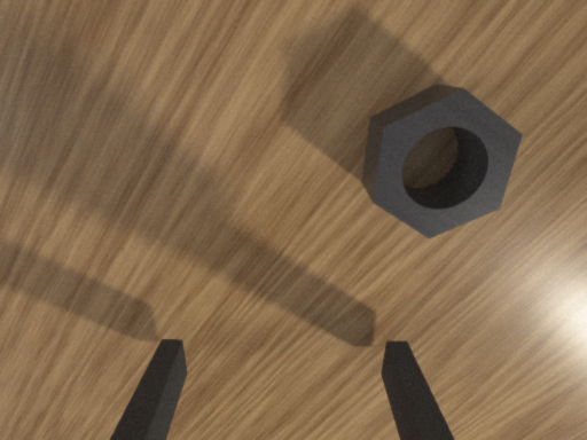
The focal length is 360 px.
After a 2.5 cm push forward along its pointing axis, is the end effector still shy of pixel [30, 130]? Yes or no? No.
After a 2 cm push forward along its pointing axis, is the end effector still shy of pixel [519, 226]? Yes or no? No.
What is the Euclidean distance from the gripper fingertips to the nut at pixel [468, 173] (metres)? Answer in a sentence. The nut at pixel [468, 173] is located 0.082 m from the end effector's fingertips.
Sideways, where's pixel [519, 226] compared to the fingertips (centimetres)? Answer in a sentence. The horizontal offset in the image from the tool tip to pixel [519, 226] is 7.3 cm to the right.
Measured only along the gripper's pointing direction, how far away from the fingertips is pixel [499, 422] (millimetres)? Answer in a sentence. The approach depth from the fingertips to pixel [499, 422] is about 6 mm.
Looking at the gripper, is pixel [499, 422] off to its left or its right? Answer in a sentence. In the photo, pixel [499, 422] is found to the right of the gripper.
